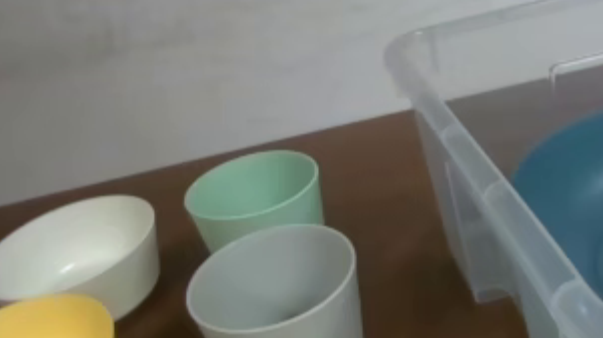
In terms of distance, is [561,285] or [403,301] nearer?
[561,285]

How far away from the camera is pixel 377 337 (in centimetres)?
35.6

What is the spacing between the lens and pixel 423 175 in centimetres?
50.7

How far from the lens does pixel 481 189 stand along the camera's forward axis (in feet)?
0.682

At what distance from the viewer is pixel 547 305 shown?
154 millimetres

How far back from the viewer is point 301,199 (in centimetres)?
34.6

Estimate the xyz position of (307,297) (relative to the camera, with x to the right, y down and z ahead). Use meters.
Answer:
(0.004, 0.066, 0.330)

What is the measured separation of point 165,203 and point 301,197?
10.13 inches

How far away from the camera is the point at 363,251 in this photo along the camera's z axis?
43.4 cm

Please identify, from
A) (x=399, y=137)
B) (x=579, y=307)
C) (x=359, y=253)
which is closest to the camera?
(x=579, y=307)

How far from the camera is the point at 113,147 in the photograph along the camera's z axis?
637 millimetres

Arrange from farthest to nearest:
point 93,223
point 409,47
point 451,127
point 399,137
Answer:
point 399,137
point 93,223
point 409,47
point 451,127

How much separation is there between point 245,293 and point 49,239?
22.4 cm

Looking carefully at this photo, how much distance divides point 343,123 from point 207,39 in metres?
0.149

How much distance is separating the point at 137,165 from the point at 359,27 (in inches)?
9.90

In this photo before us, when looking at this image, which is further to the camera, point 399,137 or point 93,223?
point 399,137

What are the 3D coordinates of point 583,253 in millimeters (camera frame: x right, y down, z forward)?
(154, 46, 342)

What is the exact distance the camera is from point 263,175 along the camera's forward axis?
401 mm

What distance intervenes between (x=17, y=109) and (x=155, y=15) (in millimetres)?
158

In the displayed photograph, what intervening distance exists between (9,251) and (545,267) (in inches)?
15.73

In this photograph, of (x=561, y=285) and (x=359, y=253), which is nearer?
(x=561, y=285)

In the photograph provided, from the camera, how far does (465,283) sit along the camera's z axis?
379 mm

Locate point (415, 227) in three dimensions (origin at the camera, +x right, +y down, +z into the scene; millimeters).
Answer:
(79, 40, 443)
